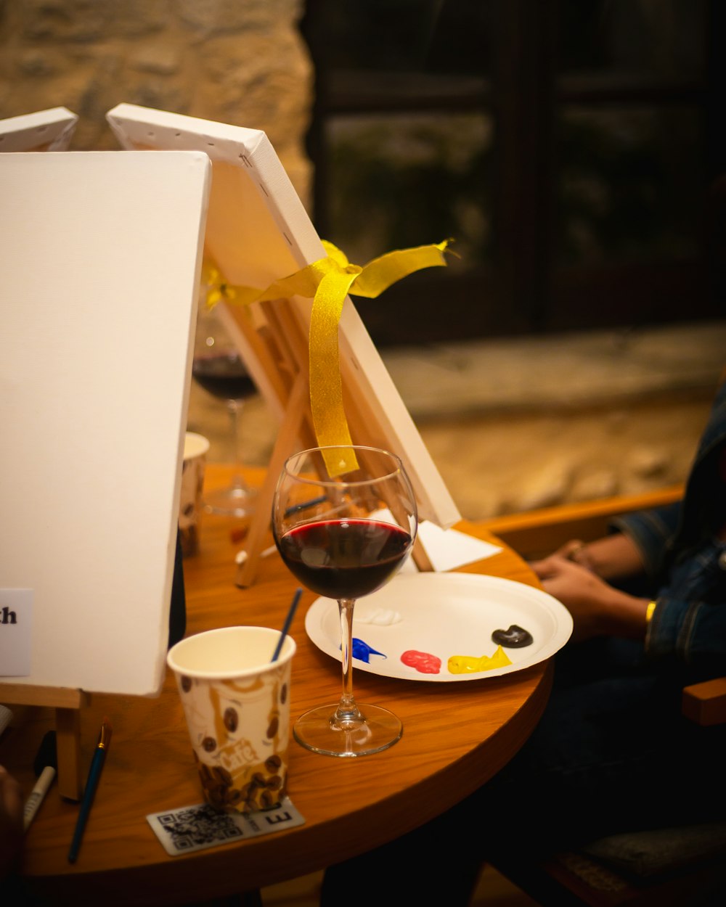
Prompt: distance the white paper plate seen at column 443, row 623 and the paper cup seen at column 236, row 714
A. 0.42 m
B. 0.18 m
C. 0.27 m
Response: C. 0.27 m

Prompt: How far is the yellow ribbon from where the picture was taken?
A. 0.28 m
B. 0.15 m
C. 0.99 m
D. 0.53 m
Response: C. 0.99 m

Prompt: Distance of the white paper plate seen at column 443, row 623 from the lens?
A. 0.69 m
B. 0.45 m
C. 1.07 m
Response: C. 1.07 m

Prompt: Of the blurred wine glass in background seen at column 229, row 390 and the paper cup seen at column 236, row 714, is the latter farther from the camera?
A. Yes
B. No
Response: B. No

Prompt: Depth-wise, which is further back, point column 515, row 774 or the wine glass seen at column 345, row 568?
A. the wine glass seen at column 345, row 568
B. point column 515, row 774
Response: B. point column 515, row 774

